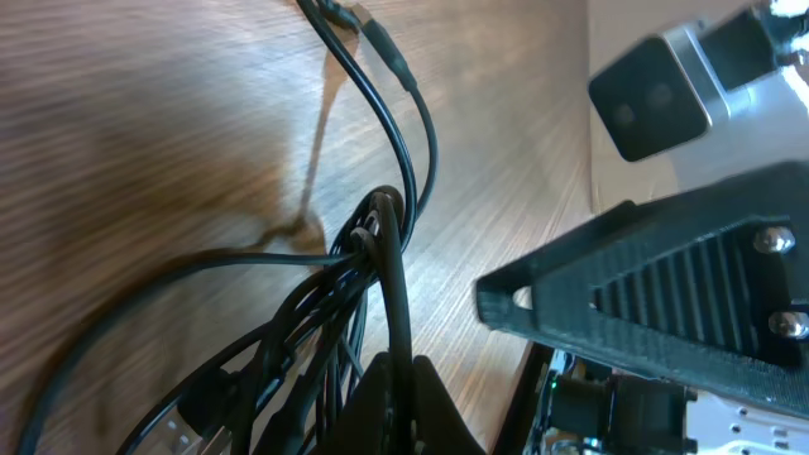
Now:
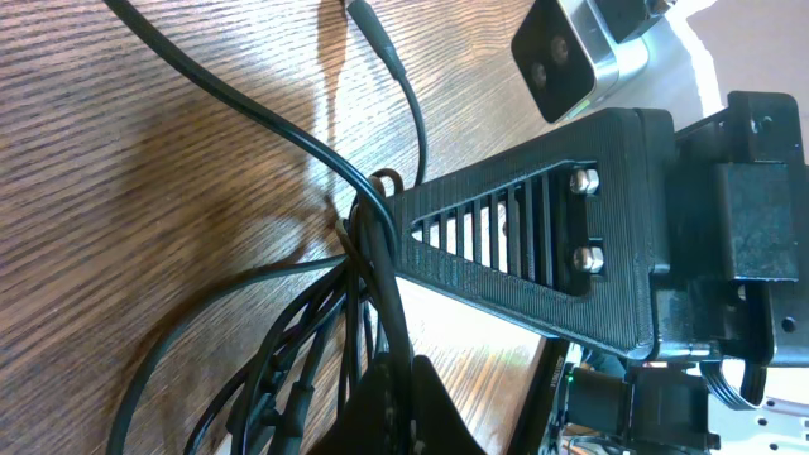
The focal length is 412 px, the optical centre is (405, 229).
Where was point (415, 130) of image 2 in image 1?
[422, 139]
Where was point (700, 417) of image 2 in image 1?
[679, 424]
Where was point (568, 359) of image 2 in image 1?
[552, 366]
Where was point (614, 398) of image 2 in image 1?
[595, 404]
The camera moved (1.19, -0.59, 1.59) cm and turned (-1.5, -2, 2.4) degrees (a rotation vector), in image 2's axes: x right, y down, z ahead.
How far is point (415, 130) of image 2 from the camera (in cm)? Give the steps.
Match in image 1: (422, 139)
Lens distortion: small
Corrected for the turn = (422, 139) rotated by (1.5, 2, -2.4) degrees = (433, 127)
Shift in x = 433 - 415 = 18 px
Pixels from centre = 433 - 405 = 28 px
Depth = (focal length · move right - pixels from centre · move ahead) / shift = (412 · 1.19 - 28 · 1.59) / 18 = (490.28 - 44.52) / 18 = 445.76 / 18 = 24.8 cm
